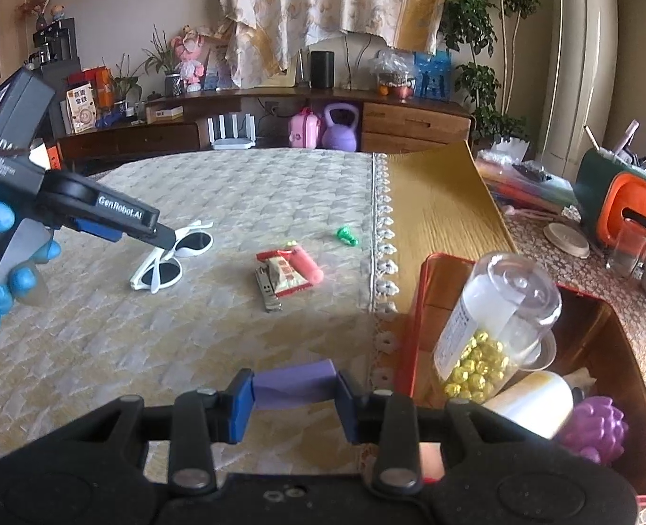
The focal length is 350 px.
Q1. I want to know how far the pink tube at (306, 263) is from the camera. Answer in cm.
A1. Close to 33.1 centimeters.

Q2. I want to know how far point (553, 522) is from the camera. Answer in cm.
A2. Close to 3.6 centimeters.

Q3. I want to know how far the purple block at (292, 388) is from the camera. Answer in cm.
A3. Close to 12.2 centimeters.

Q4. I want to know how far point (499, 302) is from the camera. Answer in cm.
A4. Close to 14.8 centimeters.

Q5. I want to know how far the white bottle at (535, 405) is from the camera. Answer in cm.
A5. Close to 16.0 centimeters.

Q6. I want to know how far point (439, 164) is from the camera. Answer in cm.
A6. Close to 59.8 centimeters.

